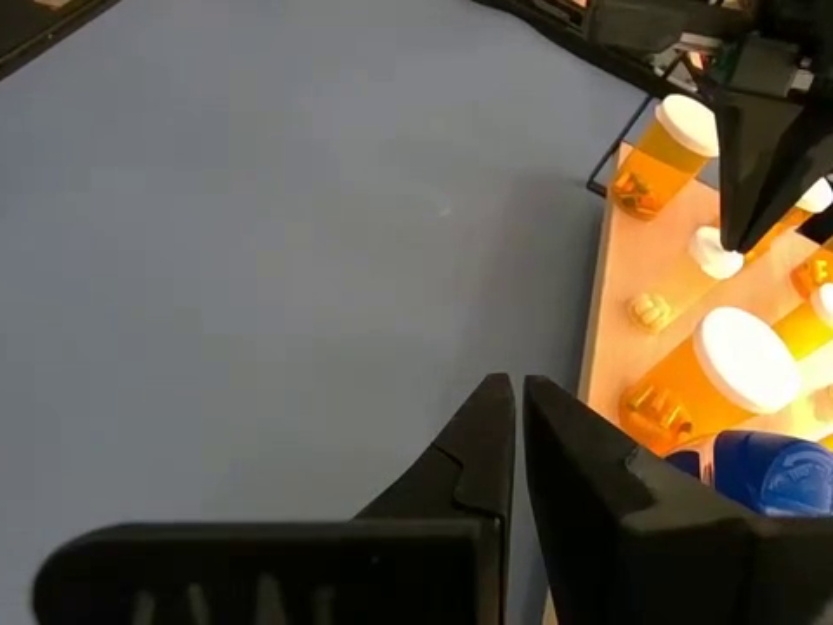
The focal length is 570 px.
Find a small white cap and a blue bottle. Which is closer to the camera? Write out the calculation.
Small white cap: at (743, 355), depth ≈ 21.8 cm
Blue bottle: at (774, 471), depth ≈ 16.1 cm
Comparison: 16.1 < 21.8
Closer to the camera: blue bottle
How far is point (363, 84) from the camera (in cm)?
41.1
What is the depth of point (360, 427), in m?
0.26
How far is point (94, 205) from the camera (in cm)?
27.7
